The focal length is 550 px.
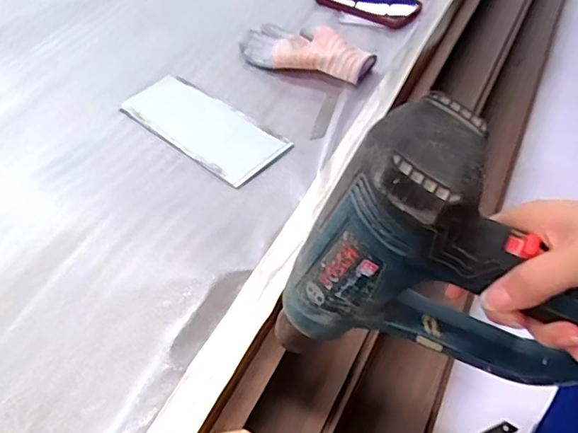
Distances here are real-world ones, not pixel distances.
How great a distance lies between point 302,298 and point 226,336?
0.14m

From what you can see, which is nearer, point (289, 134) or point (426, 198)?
point (426, 198)

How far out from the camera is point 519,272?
0.922 feet

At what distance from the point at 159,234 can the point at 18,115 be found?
341mm

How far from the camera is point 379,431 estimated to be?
1.902ft

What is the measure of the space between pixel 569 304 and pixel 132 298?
36.4 centimetres

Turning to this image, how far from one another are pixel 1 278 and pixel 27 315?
2.24 inches

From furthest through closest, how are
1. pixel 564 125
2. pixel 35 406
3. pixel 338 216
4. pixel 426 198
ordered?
pixel 564 125
pixel 35 406
pixel 338 216
pixel 426 198

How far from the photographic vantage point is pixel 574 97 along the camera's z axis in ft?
3.48

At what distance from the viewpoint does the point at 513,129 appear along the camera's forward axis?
1.23 meters

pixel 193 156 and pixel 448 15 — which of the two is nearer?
pixel 193 156

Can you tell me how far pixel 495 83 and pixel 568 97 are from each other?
0.15 metres

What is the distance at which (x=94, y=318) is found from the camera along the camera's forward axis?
19.36 inches

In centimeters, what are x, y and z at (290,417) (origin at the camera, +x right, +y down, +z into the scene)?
(0.1, 19.2, 52.1)

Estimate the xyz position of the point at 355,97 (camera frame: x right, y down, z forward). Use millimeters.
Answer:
(88, -155, 715)

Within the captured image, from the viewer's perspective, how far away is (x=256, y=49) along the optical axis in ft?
2.61

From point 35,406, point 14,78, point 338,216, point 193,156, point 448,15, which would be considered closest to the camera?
point 338,216

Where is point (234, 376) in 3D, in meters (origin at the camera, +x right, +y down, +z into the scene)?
(-0.046, 0.137, 0.467)

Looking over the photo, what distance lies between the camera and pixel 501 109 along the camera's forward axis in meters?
1.21

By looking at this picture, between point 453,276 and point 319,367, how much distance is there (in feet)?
0.91

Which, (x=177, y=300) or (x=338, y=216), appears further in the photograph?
(x=177, y=300)

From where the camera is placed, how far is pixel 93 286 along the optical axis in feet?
1.67

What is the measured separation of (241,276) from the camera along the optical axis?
1.712ft
